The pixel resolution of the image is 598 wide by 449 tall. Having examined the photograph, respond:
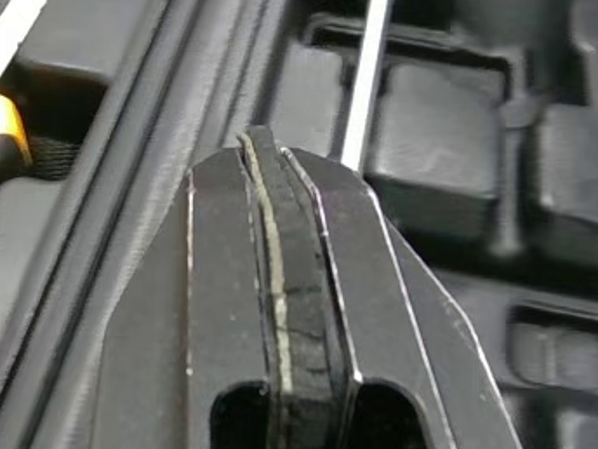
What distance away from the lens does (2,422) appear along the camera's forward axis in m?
0.085

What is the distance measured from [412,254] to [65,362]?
1.96 inches

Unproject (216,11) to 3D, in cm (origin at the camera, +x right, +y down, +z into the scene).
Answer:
(-1.6, -4.1, 12.7)

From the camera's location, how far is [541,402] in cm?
10.3

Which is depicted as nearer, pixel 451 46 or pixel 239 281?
pixel 239 281

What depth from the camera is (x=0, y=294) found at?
95 millimetres

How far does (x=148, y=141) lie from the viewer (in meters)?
0.109

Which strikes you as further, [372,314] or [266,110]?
[266,110]

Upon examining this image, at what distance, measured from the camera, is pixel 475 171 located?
0.117 m

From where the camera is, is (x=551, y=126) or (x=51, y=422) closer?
(x=51, y=422)

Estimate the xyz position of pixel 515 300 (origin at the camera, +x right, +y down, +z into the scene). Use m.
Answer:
(0.036, 0.013, 0.119)

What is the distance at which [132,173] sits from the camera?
0.106 metres

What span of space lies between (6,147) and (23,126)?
0.019 meters

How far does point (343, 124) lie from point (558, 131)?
38 mm

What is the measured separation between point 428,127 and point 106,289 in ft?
0.203

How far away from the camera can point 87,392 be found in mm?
88

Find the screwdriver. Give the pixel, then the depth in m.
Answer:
[372,28], 0.134 m

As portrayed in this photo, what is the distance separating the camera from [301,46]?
12.9cm
